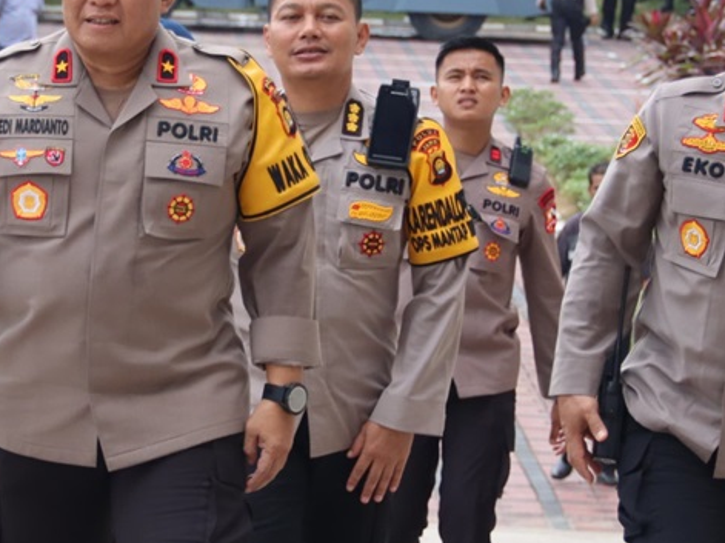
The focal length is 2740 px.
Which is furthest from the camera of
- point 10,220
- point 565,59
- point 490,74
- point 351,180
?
point 565,59

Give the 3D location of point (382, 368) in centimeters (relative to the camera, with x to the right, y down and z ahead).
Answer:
(4, 21, 605)

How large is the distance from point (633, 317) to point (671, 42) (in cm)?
1705

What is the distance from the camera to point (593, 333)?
17.4ft

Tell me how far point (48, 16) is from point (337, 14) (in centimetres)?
2600

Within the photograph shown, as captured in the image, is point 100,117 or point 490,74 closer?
point 100,117

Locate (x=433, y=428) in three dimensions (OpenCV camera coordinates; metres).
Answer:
(0.15, 0.33, 5.76)

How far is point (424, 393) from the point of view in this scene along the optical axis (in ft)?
18.9

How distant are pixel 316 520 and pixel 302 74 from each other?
98 centimetres

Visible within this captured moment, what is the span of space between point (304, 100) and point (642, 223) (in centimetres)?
103

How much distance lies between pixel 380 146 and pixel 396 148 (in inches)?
1.4

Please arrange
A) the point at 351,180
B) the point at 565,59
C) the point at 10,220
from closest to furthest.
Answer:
the point at 10,220
the point at 351,180
the point at 565,59

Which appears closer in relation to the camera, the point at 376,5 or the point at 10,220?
the point at 10,220

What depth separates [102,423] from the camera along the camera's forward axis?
4.79m

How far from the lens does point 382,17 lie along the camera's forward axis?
33847mm

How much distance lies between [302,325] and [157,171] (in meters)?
0.42

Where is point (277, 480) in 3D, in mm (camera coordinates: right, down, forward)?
(-172, 425, 5558)

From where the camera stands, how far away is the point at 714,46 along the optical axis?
21.5m

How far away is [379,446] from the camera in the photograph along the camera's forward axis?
18.4 ft

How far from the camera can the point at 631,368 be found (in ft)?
17.3

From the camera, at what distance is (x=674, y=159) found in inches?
207

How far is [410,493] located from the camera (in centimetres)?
712
